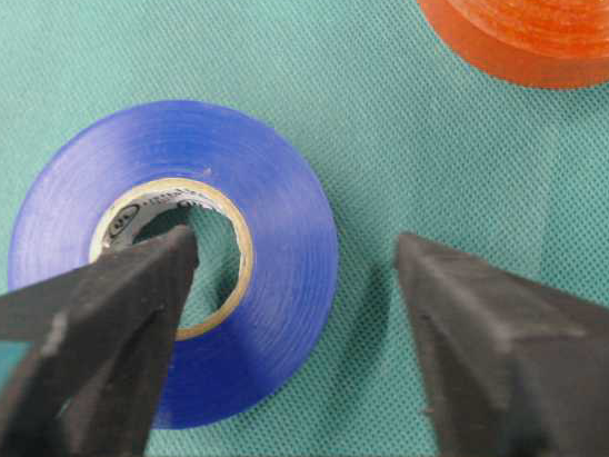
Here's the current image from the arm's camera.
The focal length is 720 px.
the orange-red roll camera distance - 16.5cm
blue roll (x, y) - column 288, row 250
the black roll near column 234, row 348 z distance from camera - Not in this picture
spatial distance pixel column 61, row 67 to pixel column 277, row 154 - 6.7cm
